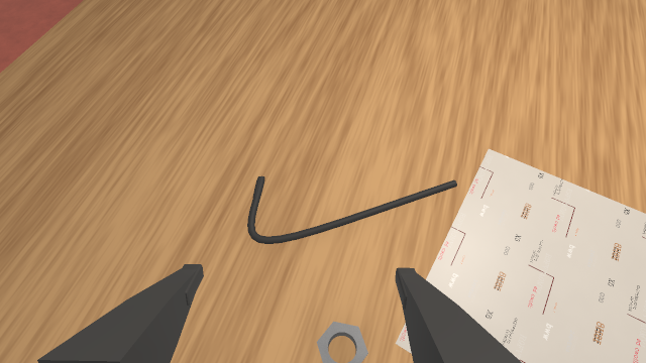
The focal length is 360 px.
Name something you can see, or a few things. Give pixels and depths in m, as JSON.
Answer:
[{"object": "nut", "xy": [346, 333], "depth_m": 0.258}]

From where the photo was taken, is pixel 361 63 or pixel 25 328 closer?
pixel 25 328

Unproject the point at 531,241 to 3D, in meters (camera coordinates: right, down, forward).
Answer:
(0.178, 0.051, 0.305)

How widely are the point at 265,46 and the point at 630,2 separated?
0.48m

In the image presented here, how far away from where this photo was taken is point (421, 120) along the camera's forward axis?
37.9 centimetres

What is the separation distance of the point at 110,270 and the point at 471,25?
488mm

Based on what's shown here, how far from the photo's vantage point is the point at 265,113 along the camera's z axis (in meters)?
0.39

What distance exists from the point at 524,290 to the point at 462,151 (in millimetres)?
139

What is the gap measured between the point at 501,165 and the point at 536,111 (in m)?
0.09

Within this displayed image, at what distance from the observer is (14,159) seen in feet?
1.22

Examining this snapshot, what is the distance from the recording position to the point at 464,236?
310 millimetres

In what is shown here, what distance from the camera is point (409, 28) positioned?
46.0cm

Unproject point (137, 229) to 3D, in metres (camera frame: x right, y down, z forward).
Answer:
(-0.168, 0.043, 0.324)

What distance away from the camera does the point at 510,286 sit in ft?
0.94

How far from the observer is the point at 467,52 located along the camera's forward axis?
1.417ft

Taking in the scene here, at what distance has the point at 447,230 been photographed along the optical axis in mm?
313

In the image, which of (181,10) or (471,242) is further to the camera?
(181,10)

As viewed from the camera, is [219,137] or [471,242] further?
[219,137]
